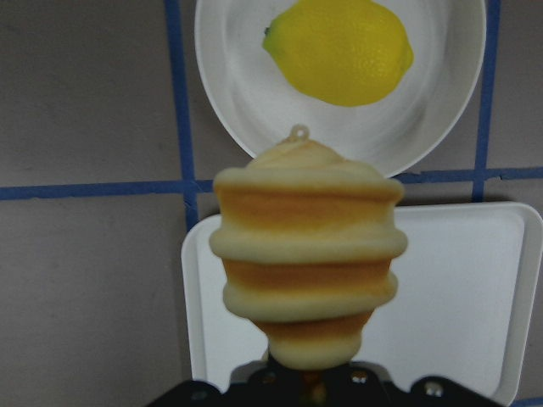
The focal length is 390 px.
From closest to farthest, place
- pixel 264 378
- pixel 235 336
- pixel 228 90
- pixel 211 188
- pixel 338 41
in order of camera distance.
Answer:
1. pixel 264 378
2. pixel 338 41
3. pixel 228 90
4. pixel 211 188
5. pixel 235 336

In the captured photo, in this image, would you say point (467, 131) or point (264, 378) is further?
point (467, 131)

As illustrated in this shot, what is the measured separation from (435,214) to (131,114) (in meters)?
0.251

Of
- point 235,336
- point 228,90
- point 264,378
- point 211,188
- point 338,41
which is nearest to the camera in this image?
point 264,378

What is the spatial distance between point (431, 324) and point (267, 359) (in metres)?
0.272

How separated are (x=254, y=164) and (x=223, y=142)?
0.171 metres

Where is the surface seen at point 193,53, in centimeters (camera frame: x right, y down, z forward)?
(-5.7, -10.6, 27.9)

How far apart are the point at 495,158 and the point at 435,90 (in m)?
0.083

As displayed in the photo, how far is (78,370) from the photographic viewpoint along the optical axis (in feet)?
1.110

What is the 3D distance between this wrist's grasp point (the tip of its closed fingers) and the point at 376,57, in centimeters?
16.0

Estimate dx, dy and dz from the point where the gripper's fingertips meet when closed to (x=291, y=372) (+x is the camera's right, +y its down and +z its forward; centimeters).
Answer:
(-0.6, -0.6, -4.0)

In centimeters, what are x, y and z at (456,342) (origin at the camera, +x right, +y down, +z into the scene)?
(16.8, 12.7, 36.1)

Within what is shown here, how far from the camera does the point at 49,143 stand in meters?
0.286

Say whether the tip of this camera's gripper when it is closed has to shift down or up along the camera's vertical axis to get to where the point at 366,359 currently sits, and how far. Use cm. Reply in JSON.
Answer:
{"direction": "down", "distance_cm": 8.5}

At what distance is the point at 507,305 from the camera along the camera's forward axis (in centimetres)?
35.6

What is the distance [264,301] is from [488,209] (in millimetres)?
278

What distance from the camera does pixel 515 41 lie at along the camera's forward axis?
29.7cm

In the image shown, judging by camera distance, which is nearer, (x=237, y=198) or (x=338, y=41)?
(x=237, y=198)

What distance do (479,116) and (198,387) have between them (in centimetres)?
29.8

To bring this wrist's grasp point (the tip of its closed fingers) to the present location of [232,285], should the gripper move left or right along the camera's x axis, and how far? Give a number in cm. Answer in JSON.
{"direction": "left", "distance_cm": 2.5}

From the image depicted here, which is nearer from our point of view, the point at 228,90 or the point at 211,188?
the point at 228,90

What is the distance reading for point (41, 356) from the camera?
1.087ft

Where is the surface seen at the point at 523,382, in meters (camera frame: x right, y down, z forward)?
(0.248, 0.178, 0.388)

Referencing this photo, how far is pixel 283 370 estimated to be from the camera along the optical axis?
0.120 m

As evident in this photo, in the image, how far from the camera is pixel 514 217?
0.331m

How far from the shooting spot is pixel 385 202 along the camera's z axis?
0.411ft

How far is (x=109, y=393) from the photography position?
1.141ft
